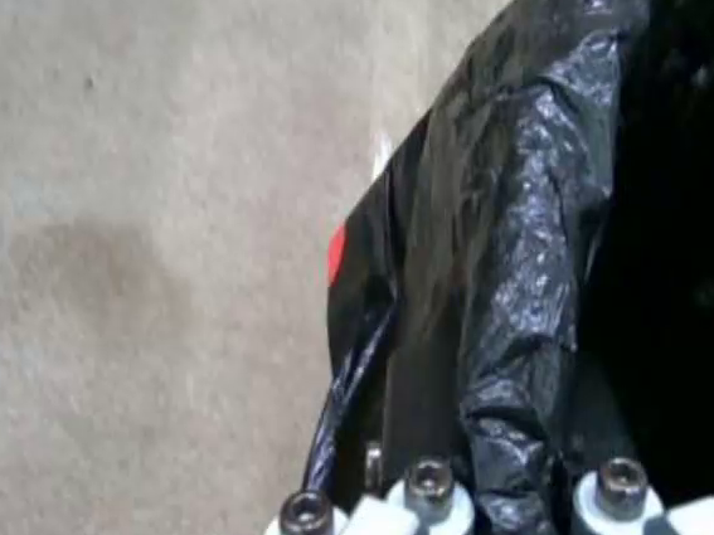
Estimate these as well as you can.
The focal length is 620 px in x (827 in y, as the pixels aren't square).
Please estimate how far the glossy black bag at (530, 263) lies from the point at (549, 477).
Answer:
27 millimeters
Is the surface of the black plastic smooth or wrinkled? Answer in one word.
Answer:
Wrinkled
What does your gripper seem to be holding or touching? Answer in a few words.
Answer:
Shiny black plastic
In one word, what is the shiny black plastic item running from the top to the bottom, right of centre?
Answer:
Bag
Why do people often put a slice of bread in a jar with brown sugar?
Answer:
The bread gives off moisture that keeps the sugar soft.
